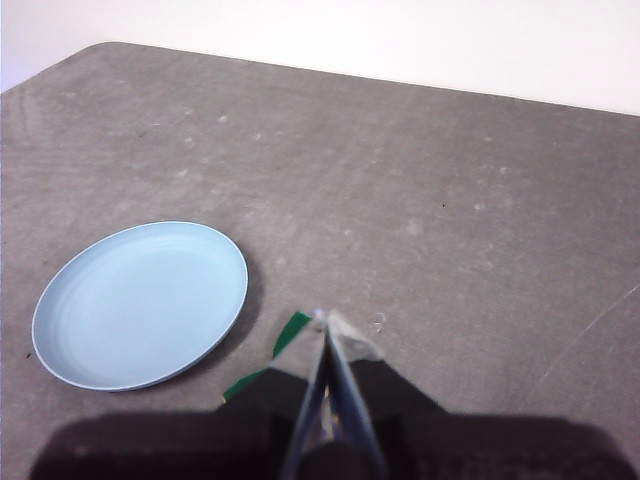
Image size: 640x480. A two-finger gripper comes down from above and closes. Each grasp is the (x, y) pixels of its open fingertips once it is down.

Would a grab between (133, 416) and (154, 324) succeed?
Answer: Yes

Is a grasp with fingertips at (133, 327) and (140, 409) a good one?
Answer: Yes

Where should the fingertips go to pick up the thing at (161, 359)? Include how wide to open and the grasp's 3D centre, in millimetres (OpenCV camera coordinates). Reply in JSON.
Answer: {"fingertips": [[130, 328], [145, 405]], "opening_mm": 86, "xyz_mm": [-172, 113, 408]}

